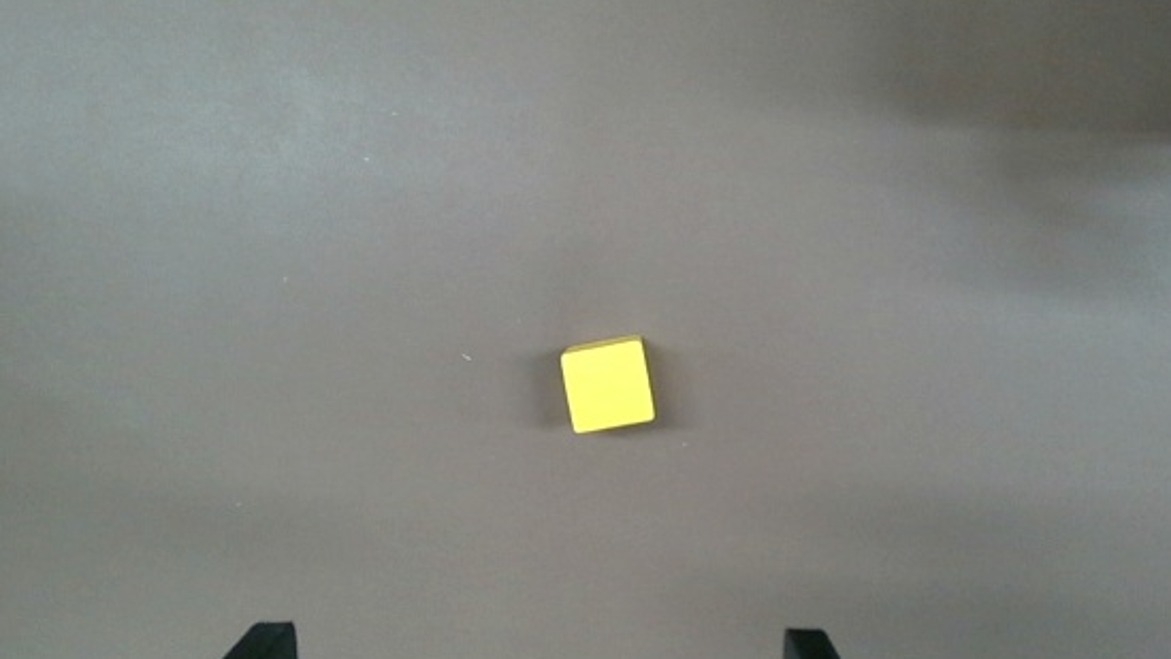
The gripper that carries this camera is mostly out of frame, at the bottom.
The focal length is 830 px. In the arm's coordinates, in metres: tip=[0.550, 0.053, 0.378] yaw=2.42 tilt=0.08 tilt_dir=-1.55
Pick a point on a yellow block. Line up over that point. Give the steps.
Yellow block: pixel (608, 393)
Going straight down, the gripper lands at: (607, 414)
Offset right in the image ≈ 0.001 m
Offset up in the image ≈ 0.013 m
Image right, in the arm's axes = (cos(yaw), sin(yaw)) = (cos(2.42), sin(2.42)) = (-0.751, 0.661)
Image up, in the arm's axes = (-sin(yaw), cos(yaw)) = (-0.661, -0.751)
Move = offset right × image right + offset up × image up = 0.001 × (-0.751, 0.661) + 0.013 × (-0.661, -0.751) = (-0.009, -0.009) m
Target = tip + move = (0.550, 0.053) + (-0.009, -0.009) = (0.541, 0.044) m
Distance to move = √((-0.009)² + (-0.009)²) = 0.013 m
Lined up before moving (within 0.02 m)? 0.013 < 0.02, so yes
